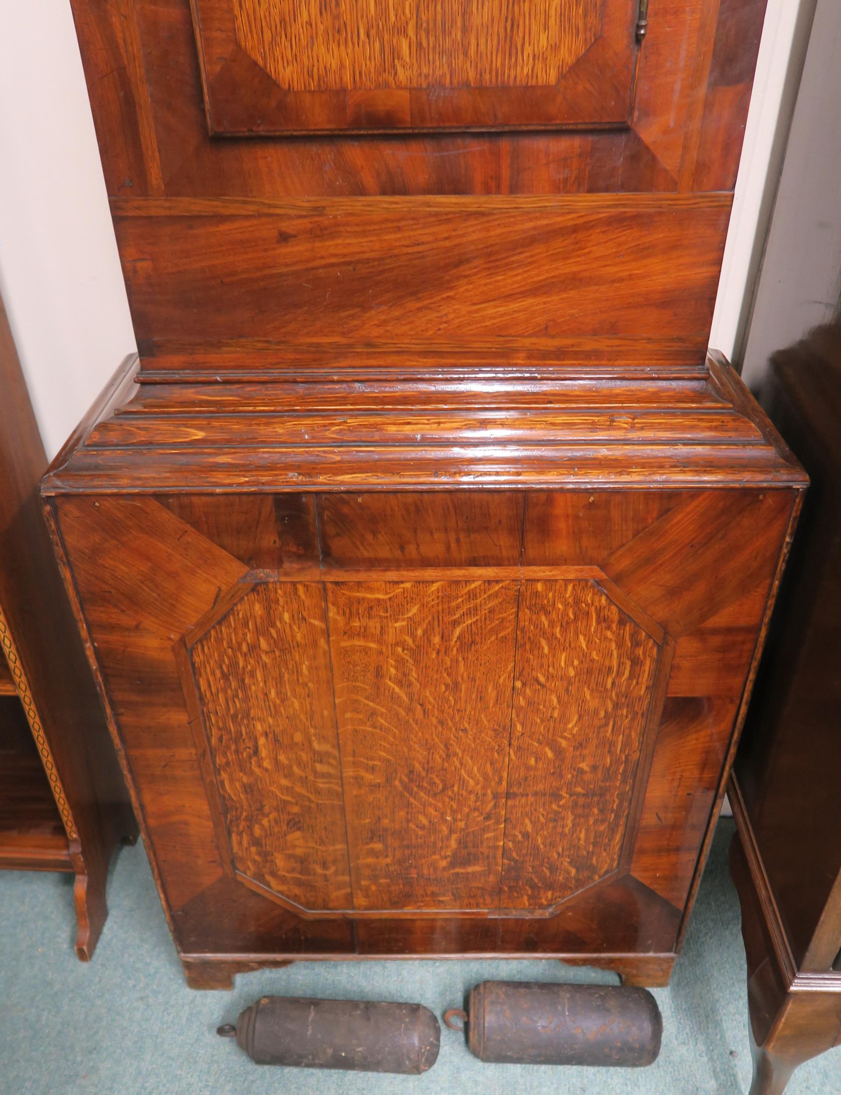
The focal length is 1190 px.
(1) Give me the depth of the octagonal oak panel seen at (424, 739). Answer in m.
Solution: 0.958
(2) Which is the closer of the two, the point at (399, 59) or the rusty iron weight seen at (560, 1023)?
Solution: point at (399, 59)
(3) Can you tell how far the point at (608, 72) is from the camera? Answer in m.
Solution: 0.794
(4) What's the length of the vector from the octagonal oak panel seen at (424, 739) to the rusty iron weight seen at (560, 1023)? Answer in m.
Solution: 0.314
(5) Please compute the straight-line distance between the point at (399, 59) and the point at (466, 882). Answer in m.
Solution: 0.676
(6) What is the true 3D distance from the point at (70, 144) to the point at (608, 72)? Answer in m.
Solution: 0.463
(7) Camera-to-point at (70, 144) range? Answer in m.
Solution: 0.994
